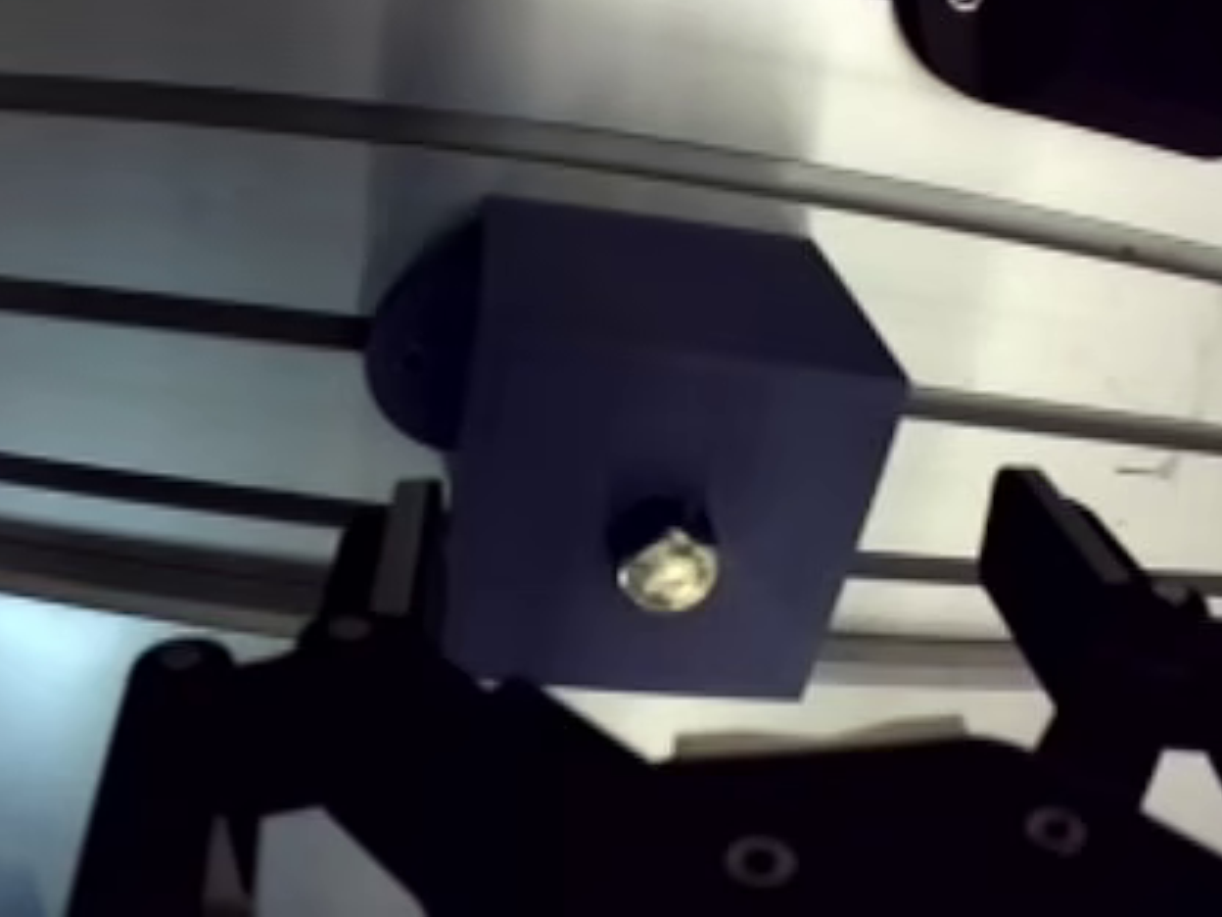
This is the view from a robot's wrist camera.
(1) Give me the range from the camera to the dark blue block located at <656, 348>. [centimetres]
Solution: 18.3 cm
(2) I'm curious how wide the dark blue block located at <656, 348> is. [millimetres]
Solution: 76 mm
